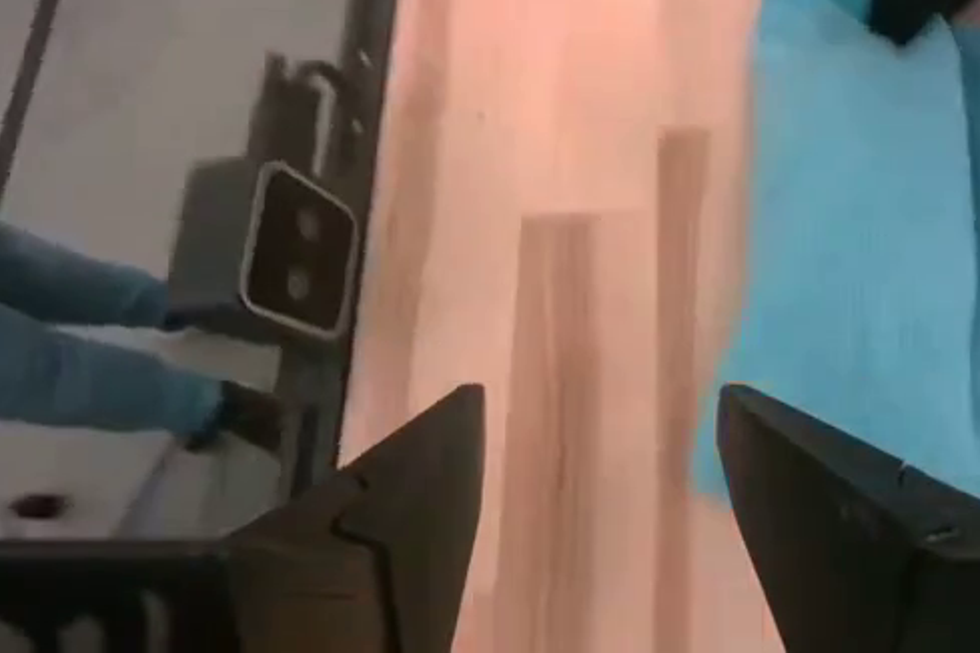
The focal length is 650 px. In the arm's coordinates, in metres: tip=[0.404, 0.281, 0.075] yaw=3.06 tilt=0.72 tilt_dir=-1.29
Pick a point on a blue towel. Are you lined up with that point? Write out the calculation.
Blue towel: at (958, 323)
Where the gripper would land if lowered straight down: (660, 445)
Gap right in the picture ≈ 0.079 m
Gap up in the picture ≈ 0.029 m
Picture right, in the arm's axes = (cos(yaw), sin(yaw)) = (cos(3.06), sin(3.06)) = (-0.997, 0.082)
Picture up, in the arm's axes = (-sin(yaw), cos(yaw)) = (-0.082, -0.997)
Move = gap right · picture right + gap up · picture up = 0.079 · (-0.997, 0.082) + 0.029 · (-0.082, -0.997) = (-0.081, -0.022) m
Goal = tip + move = (0.404, 0.281) + (-0.081, -0.022) = (0.323, 0.259) m
Distance to move = √((-0.081)² + (-0.022)²) = 0.084 m
Lined up (within 0.02 m)? 0.084 ≥ 0.02, so no
